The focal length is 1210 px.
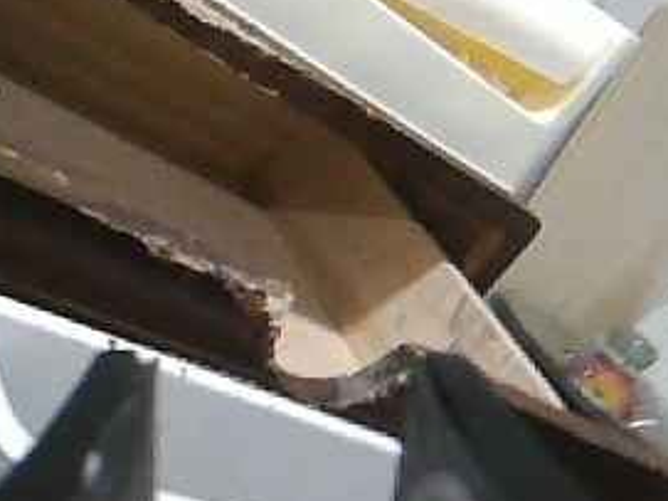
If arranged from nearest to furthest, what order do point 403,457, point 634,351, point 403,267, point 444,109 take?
point 403,457, point 444,109, point 403,267, point 634,351

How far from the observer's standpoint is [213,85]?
490 millimetres

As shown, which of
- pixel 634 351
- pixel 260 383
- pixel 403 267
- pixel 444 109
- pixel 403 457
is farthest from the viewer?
pixel 634 351

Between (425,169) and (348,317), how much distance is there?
0.304ft

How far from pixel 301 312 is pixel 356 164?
0.238 ft

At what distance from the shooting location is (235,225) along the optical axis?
49.3 cm

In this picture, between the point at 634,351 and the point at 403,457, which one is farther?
the point at 634,351

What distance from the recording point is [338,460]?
0.866 ft

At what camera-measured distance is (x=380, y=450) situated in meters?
0.271

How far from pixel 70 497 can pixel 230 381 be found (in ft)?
0.524

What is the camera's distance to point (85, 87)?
1.500 feet

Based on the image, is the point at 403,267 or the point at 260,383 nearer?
the point at 260,383

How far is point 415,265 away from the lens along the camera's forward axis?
0.475m

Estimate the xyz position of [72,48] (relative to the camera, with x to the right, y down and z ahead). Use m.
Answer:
(-0.098, -0.075, 0.445)

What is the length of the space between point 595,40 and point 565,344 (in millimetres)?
909

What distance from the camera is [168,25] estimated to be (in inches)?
12.58

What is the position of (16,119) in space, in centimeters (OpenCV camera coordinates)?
(-10.7, -4.3, 40.2)

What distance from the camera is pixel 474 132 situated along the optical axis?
0.428 m

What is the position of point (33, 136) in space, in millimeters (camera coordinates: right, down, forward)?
(-101, -38, 404)

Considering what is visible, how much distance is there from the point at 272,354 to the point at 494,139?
0.204 meters

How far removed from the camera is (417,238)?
479 millimetres

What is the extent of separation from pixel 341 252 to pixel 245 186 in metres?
0.064

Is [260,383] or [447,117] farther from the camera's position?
[447,117]
